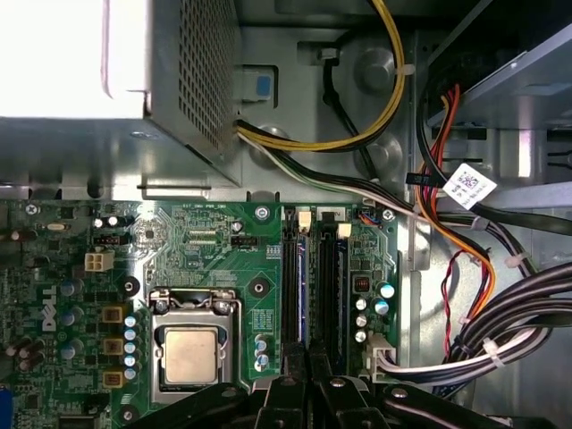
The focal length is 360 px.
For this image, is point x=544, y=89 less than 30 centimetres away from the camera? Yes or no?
yes

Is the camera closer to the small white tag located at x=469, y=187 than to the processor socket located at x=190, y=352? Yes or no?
yes

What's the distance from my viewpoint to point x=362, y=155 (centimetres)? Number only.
21.1

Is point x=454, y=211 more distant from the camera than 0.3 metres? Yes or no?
no

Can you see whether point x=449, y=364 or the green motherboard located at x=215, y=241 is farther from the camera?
green motherboard located at x=215, y=241

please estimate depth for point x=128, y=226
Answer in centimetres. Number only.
20.3

